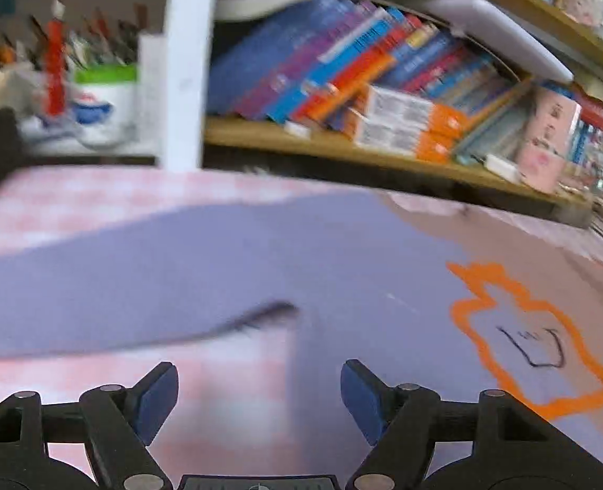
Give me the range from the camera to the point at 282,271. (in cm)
25.6cm
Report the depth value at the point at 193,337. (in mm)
212mm
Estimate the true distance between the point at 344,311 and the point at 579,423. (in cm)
18.1cm
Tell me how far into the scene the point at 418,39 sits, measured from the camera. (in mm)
482mm
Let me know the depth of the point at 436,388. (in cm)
20.3cm
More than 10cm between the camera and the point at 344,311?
yep
